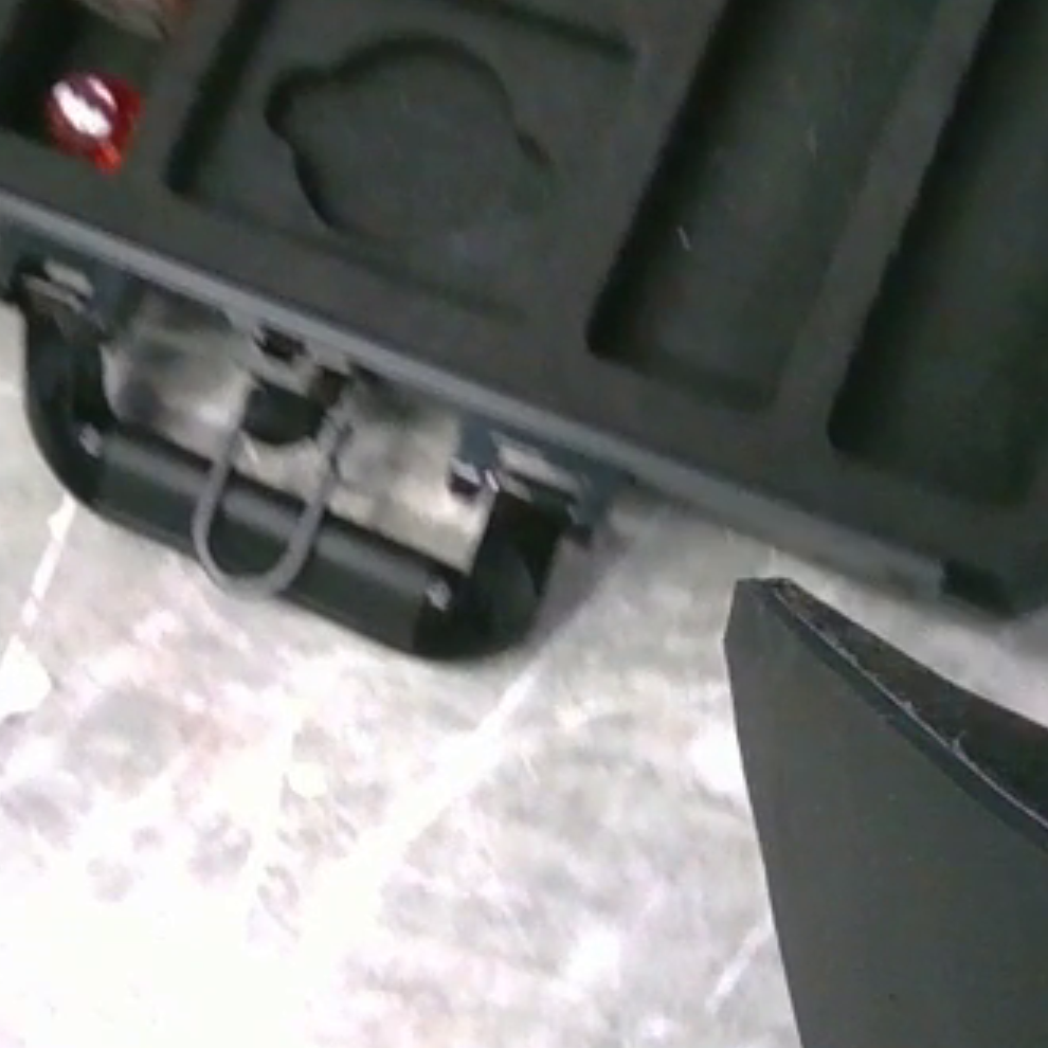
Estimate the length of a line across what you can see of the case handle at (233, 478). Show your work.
Real size: about 13.6 cm
Edge pixels: (28, 391), (539, 609)
Size in the image = sqrt((539 - 28)^2 + (609 - 391)^2) = 556 px
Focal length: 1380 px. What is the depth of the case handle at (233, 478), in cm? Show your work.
Depth = focal length * real size / size in the image = 1380 * 13.6 / 556 = 33.8 cm
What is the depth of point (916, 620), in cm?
31.3
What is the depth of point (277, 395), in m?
0.310
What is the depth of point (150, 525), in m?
0.336
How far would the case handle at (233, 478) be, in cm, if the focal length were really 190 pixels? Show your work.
Depth = focal length * real size / size in the image = 190 * 13.6 / 556 = 4.6 cm
